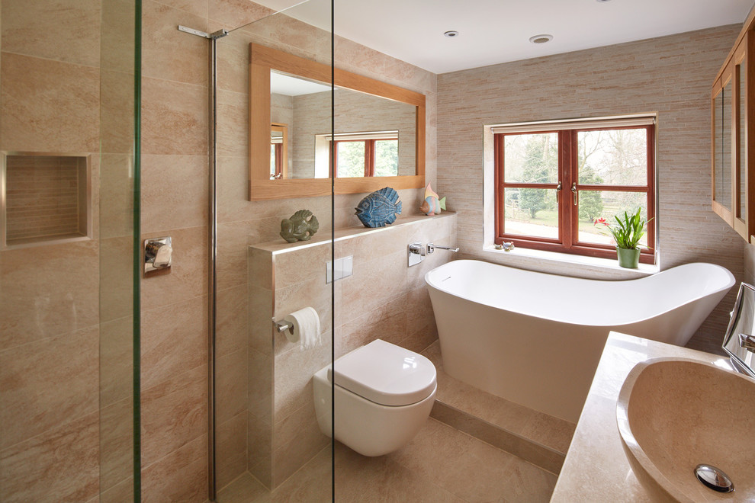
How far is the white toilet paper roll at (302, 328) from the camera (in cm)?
142.0
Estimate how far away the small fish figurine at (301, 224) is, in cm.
147.8
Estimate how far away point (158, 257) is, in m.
1.604
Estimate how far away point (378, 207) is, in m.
2.785
